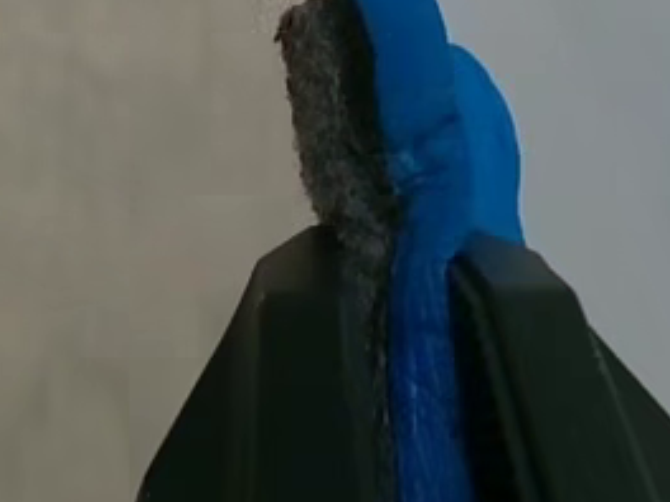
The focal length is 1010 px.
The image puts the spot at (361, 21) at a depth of 9 cm.
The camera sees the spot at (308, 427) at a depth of 7 cm.
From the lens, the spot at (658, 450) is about 7 cm away.
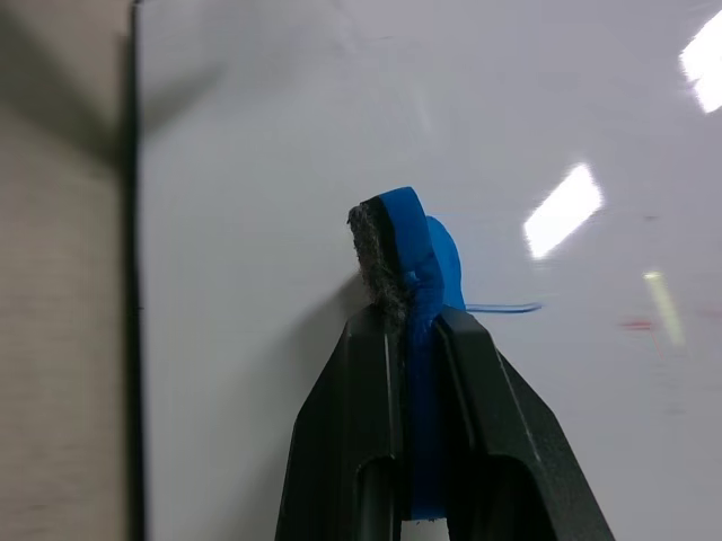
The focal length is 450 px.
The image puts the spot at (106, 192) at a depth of 14 cm.
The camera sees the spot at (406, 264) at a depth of 9 cm.
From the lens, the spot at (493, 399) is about 6 cm away.
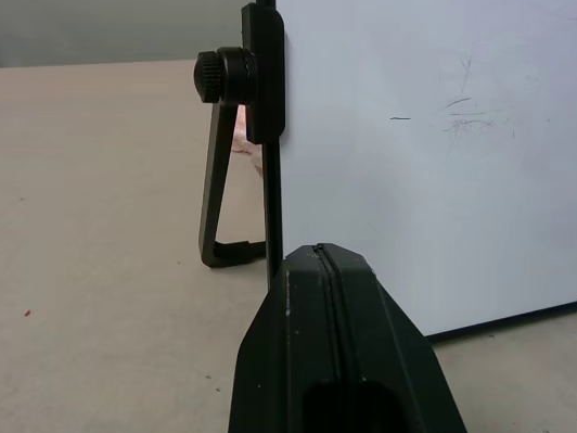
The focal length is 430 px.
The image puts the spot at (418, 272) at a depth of 15 cm.
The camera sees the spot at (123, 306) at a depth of 18 cm.
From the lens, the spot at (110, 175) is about 29 cm away.
